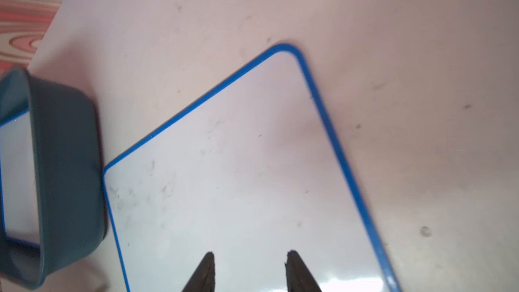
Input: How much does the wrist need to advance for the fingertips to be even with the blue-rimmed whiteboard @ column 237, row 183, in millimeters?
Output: 90
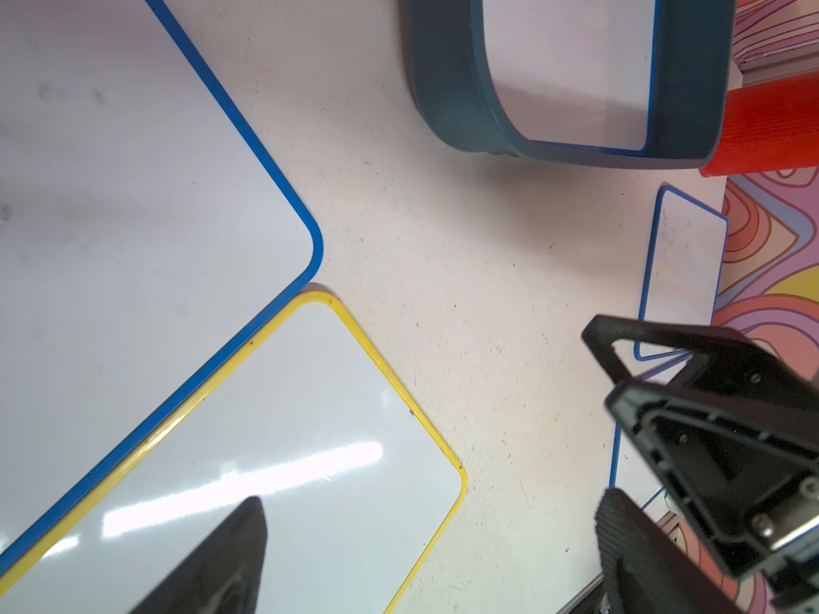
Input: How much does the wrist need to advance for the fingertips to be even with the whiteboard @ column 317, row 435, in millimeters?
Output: 103
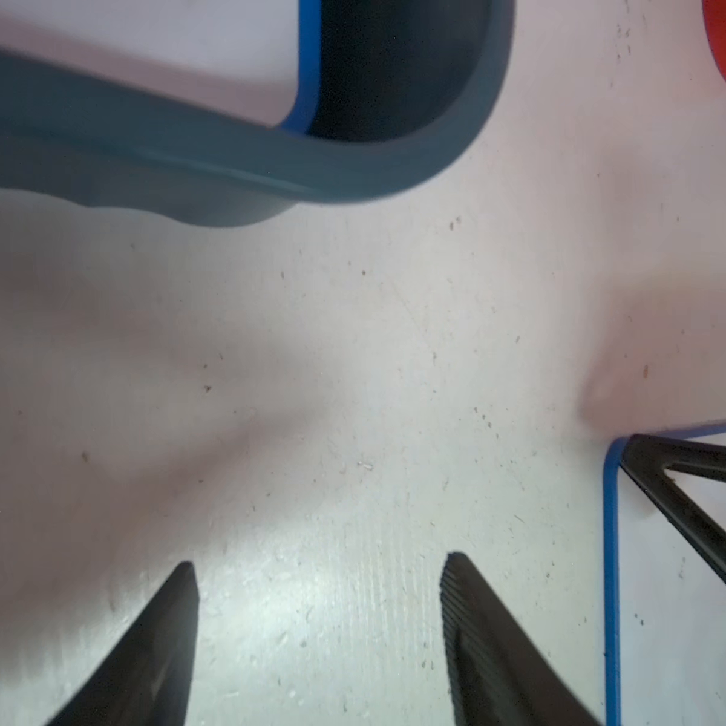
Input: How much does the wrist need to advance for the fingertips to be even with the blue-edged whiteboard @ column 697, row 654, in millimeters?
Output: 100
